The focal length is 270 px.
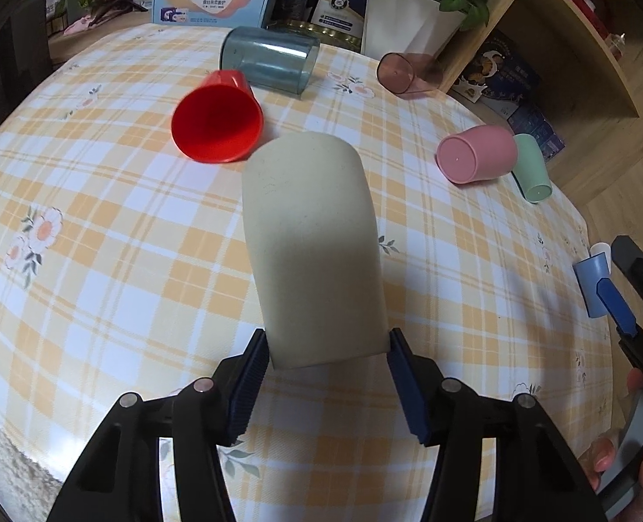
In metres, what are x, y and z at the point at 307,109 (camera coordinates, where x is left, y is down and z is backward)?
(0.015, -0.155, -0.244)

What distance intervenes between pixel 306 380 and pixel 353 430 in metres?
0.043

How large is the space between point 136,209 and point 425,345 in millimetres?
221

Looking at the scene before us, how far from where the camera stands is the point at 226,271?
154 millimetres

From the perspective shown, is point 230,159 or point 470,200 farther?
point 470,200

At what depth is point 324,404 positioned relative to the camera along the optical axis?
0.450 ft

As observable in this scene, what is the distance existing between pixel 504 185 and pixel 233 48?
395 millimetres

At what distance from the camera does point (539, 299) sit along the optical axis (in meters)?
0.241

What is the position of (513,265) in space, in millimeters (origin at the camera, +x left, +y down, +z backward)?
(-214, 5, -246)

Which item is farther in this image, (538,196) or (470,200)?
(538,196)

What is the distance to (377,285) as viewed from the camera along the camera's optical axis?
0.348 ft

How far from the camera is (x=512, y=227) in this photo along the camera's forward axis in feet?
0.912

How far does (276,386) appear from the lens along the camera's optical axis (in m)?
0.135

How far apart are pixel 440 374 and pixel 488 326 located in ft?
0.509

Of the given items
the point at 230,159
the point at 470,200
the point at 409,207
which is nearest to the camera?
the point at 230,159

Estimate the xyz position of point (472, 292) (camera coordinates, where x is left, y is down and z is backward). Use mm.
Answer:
(-130, 27, -206)

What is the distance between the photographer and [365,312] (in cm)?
10.0

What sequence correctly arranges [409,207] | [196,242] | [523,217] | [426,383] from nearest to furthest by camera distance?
[426,383] < [196,242] < [409,207] < [523,217]

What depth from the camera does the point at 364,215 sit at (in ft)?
0.356

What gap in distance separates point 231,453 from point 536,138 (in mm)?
838

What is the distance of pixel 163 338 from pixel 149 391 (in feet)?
0.106

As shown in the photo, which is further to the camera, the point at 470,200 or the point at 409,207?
the point at 470,200

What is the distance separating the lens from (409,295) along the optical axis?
7.28 inches
